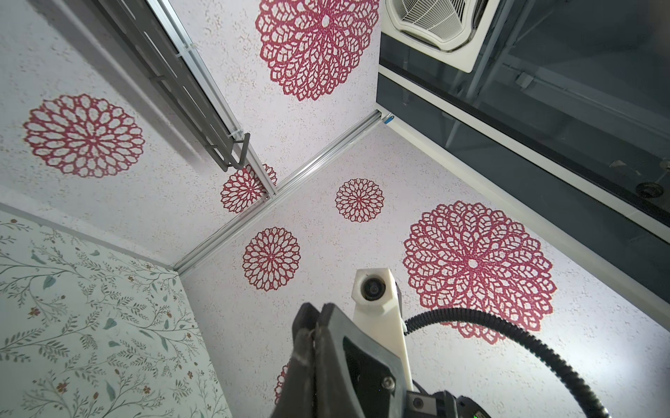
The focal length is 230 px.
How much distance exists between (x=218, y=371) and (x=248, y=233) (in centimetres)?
40.1

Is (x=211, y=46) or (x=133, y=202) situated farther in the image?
(x=133, y=202)

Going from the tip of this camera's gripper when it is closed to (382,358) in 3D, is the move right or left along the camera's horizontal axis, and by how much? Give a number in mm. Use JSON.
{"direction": "right", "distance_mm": 40}

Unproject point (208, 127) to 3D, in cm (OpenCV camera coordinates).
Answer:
(-21.2, -14.9, 46.8)

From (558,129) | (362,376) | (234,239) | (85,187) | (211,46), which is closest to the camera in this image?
(362,376)

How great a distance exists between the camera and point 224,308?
76.2 centimetres

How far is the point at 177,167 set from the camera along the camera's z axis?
0.610 m

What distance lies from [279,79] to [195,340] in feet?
2.277

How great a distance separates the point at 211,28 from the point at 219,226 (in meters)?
0.572

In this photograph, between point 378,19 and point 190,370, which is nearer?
point 190,370

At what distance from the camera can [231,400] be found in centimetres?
64.4

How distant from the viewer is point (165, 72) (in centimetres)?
36.8

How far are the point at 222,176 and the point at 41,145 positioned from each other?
362 mm

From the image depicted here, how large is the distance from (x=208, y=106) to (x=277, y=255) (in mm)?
476

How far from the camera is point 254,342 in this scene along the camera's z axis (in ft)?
2.292

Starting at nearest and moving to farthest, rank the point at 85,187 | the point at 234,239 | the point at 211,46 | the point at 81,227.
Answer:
the point at 211,46, the point at 85,187, the point at 81,227, the point at 234,239

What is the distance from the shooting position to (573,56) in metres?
1.332

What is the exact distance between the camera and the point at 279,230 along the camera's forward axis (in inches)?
33.13

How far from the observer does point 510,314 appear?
599 mm

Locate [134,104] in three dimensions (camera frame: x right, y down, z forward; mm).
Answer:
(-363, -194, 472)

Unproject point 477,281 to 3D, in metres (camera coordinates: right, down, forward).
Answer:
(0.450, 0.192, 0.644)

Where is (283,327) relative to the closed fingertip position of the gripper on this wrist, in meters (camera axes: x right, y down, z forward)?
(-0.095, 0.287, 0.607)

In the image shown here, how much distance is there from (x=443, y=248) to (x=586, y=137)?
1.688 m

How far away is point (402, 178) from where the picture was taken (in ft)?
2.702

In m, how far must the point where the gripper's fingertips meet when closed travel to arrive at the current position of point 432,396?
0.108

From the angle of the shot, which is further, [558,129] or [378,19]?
[558,129]

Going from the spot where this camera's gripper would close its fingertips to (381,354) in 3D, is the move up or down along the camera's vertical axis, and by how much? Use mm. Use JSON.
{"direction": "down", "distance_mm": 29}
